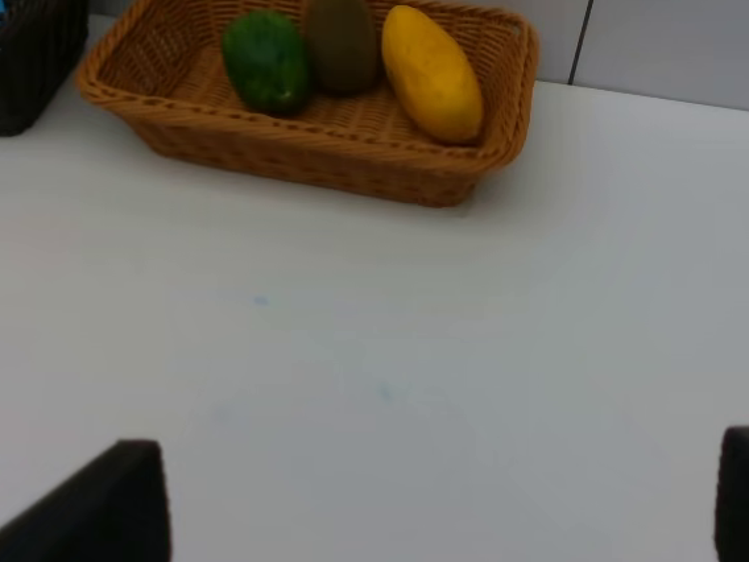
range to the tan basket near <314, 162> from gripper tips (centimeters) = 44
